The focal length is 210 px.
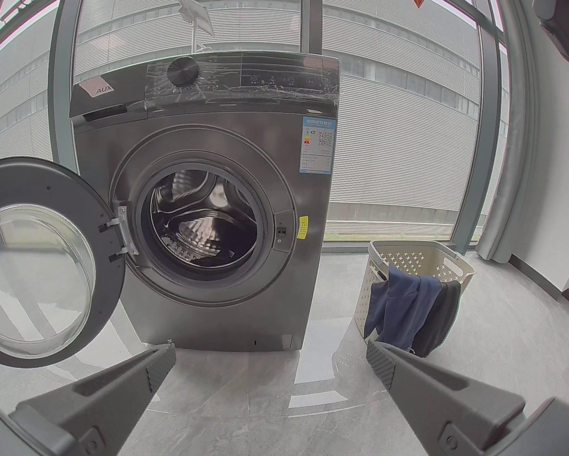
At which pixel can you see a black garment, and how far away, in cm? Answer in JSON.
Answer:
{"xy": [443, 314], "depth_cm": 54.0}

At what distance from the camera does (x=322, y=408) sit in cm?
47.5

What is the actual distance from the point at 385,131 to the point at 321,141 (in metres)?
1.063

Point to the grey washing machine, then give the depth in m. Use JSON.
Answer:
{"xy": [236, 318], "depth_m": 0.557}

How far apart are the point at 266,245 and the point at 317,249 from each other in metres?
0.124

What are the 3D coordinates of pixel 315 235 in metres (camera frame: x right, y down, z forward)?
(0.071, 0.017, 0.477)

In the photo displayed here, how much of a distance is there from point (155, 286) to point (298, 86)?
0.595 metres

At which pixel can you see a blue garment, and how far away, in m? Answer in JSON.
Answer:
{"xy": [402, 306], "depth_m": 0.514}

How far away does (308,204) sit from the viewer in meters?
0.445

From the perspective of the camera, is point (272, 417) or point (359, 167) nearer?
point (272, 417)

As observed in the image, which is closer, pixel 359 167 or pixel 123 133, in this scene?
pixel 123 133

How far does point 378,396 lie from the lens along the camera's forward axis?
1.650 ft

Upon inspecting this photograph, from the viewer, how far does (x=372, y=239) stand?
58.65 inches

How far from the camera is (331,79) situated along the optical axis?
0.345 meters

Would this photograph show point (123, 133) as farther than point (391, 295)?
No

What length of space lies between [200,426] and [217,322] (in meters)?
0.314

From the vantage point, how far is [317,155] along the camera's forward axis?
40.7cm

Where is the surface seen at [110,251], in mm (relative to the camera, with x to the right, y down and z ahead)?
(-399, 50, 374)

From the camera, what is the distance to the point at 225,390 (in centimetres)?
50.2

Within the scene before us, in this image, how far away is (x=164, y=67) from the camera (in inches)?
11.78

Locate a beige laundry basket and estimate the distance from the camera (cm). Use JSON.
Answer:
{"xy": [417, 256], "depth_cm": 79.7}

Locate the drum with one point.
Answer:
[205, 223]
